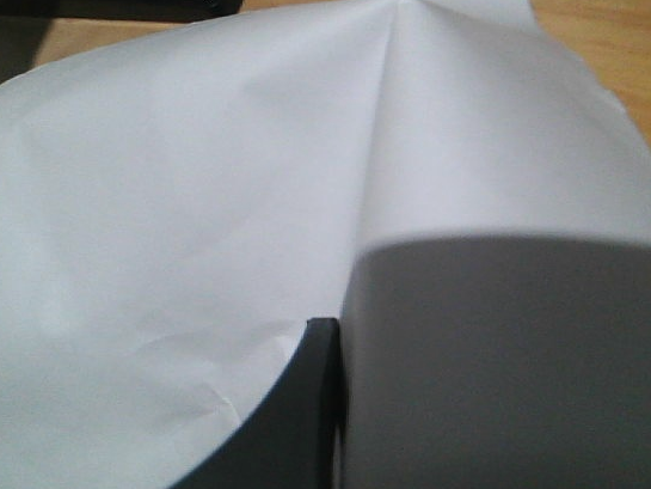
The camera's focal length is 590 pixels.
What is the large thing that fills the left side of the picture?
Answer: a white sheet, like paper
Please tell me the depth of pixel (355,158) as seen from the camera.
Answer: About 16.7 cm.
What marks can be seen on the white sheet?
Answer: creases and wrinkles
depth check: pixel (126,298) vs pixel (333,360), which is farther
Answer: Pixel (126,298), it's more distant.
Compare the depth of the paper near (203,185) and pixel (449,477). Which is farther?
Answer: The paper near (203,185), I'd say.
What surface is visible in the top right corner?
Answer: It is a light brown surface that looks like wood.
